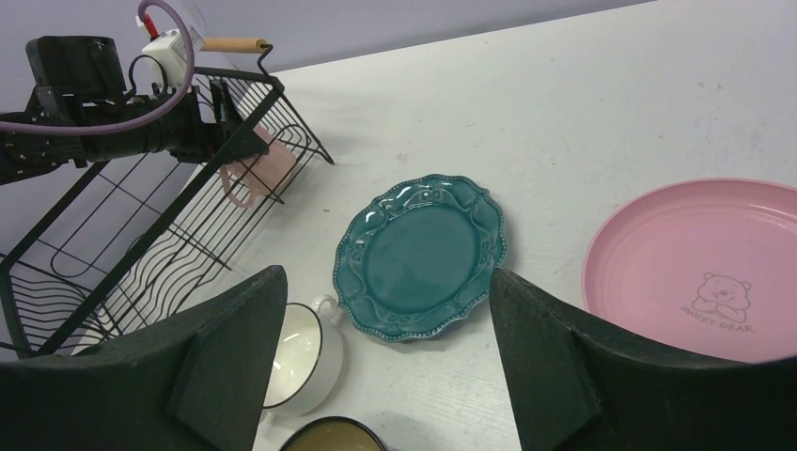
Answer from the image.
Query: Should the robot move its gripper left or right to get away from the teal plate at pixel column 422, row 248?
Result: left
Query: In the wrist camera's frame, what's the left/right, up/down and forward/back translation from the white mug at pixel column 320, row 356 to the teal plate at pixel column 422, row 248? Give it in centimetres. Roughly is fine.
Result: right 10 centimetres, up 10 centimetres, forward 7 centimetres
Query: What camera-frame translation would place the pink plate at pixel column 690, row 263 exactly where the teal plate at pixel column 422, row 248 is (left/right, up/down, forward/back)? Give it in centimetres. Roughly is fine.
Result: left 22 centimetres, up 1 centimetre, forward 12 centimetres
